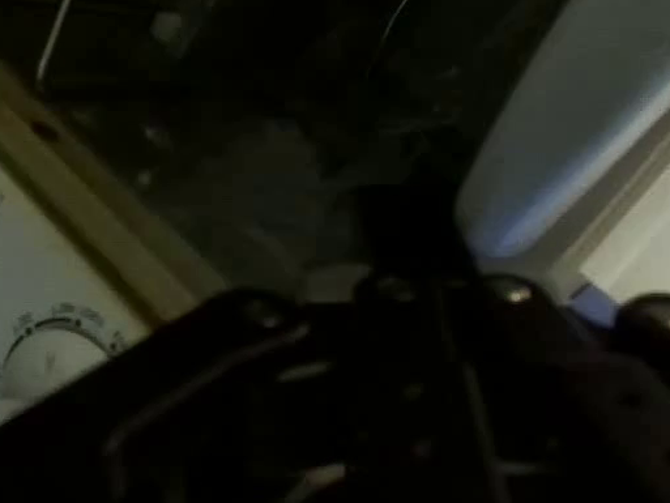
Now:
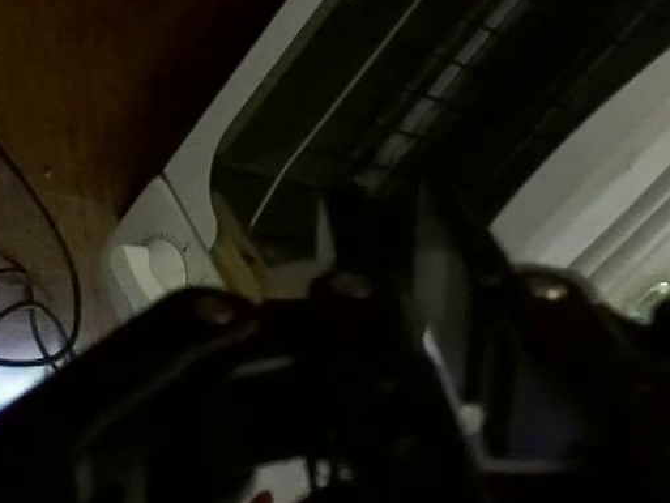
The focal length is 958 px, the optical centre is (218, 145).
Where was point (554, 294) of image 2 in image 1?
on the gripper
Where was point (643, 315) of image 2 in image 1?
out of view
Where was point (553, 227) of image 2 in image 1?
out of view
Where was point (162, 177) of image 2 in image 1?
out of view
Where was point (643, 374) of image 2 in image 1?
on the gripper
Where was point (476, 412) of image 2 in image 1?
on the gripper
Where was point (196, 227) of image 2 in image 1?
out of view
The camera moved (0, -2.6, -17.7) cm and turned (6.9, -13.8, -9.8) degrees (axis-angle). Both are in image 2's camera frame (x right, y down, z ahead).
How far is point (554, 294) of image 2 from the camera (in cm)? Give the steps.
In image 1: it moves with the camera, so can't triangulate
Estimated depth ≈ 12.6 cm
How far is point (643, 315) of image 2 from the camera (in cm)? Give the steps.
In image 1: out of view, so can't triangulate
Estimated depth ≈ 33.5 cm
